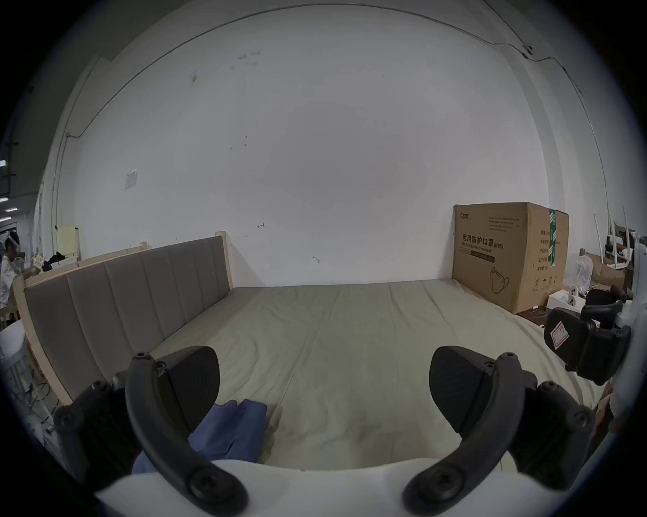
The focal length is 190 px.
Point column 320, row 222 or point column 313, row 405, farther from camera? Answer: point column 320, row 222
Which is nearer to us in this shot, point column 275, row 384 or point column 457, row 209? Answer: point column 275, row 384
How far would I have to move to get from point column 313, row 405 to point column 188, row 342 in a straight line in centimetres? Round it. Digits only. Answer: 52
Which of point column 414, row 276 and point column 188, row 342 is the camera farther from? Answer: point column 414, row 276
